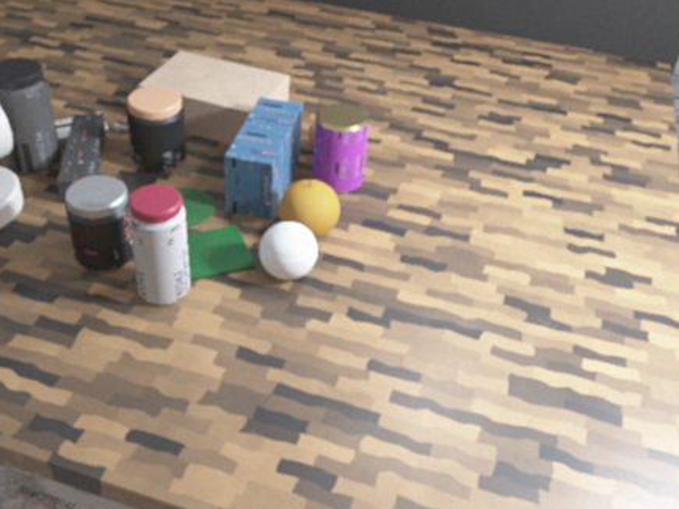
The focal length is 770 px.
[INFO] the box @ (x=82, y=151) distance from the jar @ (x=156, y=129): 4.5 in
[INFO] depth reading for the surface at (x=406, y=24): 61.9 in
[INFO] the box @ (x=82, y=151) z distance from camera: 42.3 in
[INFO] lens-to-tile @ (x=217, y=252) distance: 38.6 in
[INFO] viewer distance to the jar @ (x=156, y=129): 41.8 in
[INFO] the surface at (x=18, y=88) depth from viewpoint: 39.3 in
